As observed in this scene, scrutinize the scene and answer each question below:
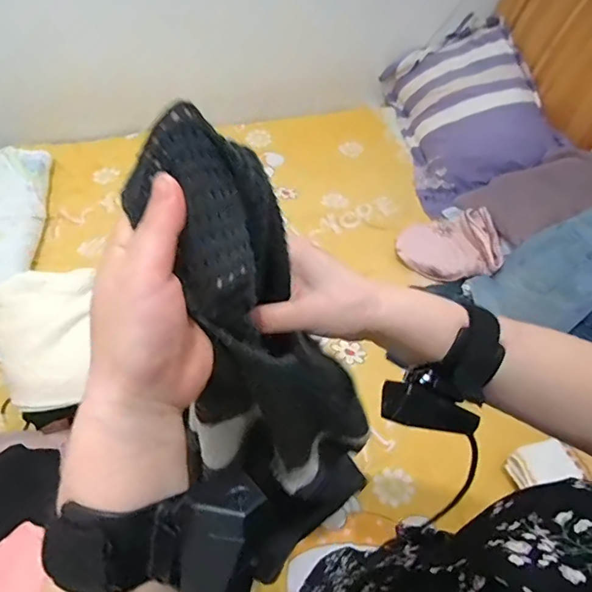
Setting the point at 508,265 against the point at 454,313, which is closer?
the point at 454,313

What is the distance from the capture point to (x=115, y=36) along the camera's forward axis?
188.4cm

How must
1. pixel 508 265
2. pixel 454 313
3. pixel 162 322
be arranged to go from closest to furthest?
pixel 162 322 → pixel 454 313 → pixel 508 265

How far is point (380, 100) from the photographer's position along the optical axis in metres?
1.710

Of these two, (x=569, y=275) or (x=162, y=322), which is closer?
(x=162, y=322)

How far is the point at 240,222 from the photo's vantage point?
0.814 ft

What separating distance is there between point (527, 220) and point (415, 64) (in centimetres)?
78.3

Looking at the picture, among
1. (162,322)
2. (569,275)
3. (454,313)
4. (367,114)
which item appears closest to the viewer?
(162,322)

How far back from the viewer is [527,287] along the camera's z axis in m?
1.027

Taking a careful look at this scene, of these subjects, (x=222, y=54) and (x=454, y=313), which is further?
(x=222, y=54)

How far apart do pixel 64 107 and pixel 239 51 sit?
2.533 ft

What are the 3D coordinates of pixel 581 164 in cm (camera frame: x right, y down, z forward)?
(72.1, -33.3, 120.1)

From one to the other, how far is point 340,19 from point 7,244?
1.258 m

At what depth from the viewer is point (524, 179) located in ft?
3.843

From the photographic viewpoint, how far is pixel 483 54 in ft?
4.895

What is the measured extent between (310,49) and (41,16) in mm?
1024

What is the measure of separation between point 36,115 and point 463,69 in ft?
5.479

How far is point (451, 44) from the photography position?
1576 mm

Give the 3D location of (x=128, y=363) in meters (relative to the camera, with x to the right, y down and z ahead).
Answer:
(-0.071, 0.028, 0.201)

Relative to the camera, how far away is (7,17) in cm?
175.3

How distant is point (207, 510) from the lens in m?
0.198

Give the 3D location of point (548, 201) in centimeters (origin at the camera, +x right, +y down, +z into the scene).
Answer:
(59.7, -22.4, 112.3)

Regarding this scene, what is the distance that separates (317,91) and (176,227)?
71.40 inches
